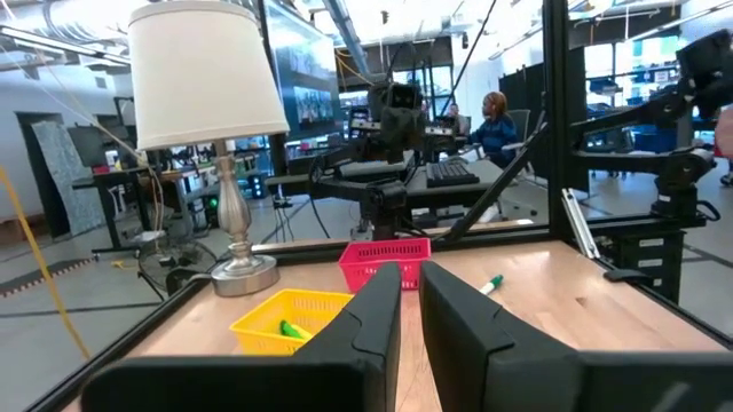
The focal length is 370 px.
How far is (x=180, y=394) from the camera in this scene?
0.04 m

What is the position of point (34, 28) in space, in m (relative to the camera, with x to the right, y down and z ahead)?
(-3.569, -1.940, 3.927)

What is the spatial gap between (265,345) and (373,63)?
205.12 inches

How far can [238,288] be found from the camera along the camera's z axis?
67.9 cm

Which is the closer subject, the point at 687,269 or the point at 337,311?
the point at 337,311

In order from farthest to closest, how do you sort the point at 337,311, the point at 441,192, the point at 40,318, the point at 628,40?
the point at 628,40 > the point at 40,318 > the point at 441,192 > the point at 337,311

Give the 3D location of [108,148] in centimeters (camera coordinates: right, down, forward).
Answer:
(-270.9, -63.8, 380.8)

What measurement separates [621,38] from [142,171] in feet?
19.99

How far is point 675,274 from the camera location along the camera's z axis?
0.76m

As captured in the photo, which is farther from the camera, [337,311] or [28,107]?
[28,107]

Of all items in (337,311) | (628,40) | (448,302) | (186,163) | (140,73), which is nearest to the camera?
(448,302)

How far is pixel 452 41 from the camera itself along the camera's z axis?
502.7 centimetres

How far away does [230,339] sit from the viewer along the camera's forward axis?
0.53m

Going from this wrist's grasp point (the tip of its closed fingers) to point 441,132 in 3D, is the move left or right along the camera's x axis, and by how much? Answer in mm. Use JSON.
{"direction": "right", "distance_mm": 112}

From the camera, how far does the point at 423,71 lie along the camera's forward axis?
4.93 meters

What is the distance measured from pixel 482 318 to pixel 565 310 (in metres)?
0.51

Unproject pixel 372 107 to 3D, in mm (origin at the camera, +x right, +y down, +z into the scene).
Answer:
(6, -184, 665)

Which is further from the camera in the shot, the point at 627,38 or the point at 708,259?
the point at 627,38

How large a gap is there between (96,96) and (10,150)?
1.13m

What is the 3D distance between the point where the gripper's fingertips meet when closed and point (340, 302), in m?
0.41

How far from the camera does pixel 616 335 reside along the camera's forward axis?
1.420 feet

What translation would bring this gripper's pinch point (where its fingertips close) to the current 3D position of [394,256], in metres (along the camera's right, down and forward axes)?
(0.036, 0.068, 0.574)

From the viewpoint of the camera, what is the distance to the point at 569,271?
61.7 centimetres

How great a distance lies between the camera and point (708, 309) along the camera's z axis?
1.90 metres

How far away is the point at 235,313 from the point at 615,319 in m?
0.56

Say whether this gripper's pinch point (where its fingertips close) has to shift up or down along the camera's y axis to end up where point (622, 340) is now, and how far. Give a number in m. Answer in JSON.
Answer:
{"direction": "down", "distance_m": 0.131}

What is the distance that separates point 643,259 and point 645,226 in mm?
69
